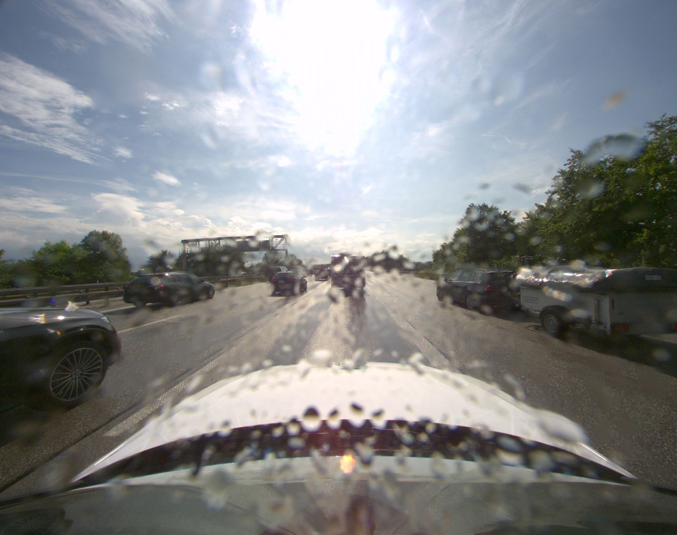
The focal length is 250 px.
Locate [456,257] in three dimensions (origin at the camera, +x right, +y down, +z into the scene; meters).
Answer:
(14.95, -1.12, 33.57)

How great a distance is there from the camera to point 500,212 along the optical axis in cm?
2902

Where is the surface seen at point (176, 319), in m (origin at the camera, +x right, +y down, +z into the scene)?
(-5.18, 1.65, 7.89)

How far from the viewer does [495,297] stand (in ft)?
24.4

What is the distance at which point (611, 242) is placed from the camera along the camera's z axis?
14.8 meters

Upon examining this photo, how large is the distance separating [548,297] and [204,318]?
9.26 meters

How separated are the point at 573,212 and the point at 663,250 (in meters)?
6.90

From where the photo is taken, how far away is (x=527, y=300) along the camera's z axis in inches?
256

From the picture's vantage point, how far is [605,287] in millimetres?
4158

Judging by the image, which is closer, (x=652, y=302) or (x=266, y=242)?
(x=652, y=302)

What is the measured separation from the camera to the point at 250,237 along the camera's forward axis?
48.5m

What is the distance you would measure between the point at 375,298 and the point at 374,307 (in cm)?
251

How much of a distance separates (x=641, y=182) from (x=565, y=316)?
660 inches

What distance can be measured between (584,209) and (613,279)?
646 inches

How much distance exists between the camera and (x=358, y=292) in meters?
15.7

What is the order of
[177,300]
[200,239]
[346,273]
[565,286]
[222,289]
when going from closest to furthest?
[565,286], [177,300], [346,273], [222,289], [200,239]

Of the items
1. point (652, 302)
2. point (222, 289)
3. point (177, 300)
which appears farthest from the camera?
point (222, 289)

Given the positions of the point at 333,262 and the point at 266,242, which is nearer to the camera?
the point at 333,262

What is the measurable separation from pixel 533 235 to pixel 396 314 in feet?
72.5

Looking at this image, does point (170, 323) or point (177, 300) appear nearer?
point (170, 323)

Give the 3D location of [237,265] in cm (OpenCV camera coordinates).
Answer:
(-3292, -31, 7879)

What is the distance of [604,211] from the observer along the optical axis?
47.8 ft

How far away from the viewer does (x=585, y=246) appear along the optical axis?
51.6 ft
